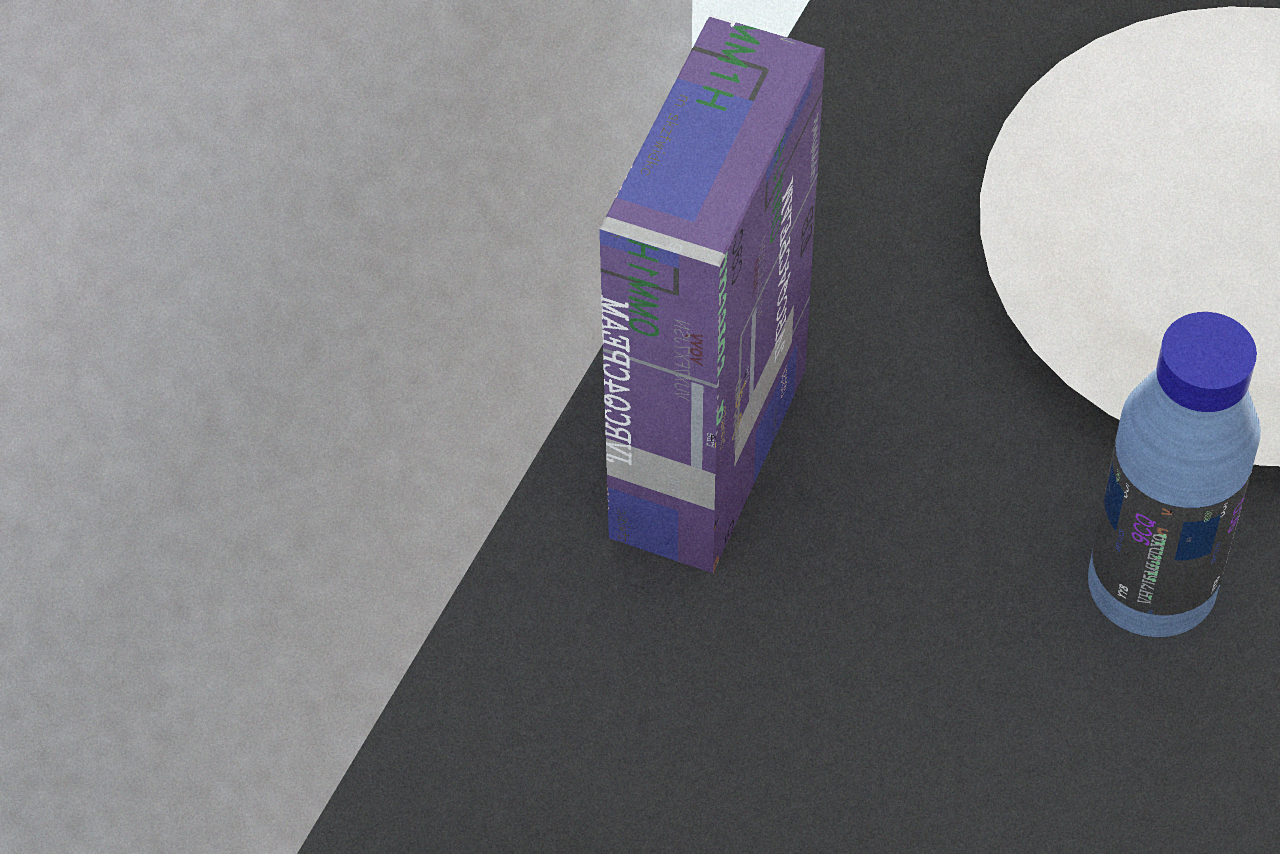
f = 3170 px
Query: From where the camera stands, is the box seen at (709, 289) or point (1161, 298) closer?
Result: The box seen at (709, 289).
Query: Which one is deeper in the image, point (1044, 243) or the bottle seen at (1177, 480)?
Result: Point (1044, 243).
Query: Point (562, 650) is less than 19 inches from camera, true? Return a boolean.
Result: False
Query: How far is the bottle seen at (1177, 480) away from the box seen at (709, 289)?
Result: About 7 inches.
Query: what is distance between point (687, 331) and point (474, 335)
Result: About 31 inches.
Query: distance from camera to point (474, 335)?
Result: About 70 inches.
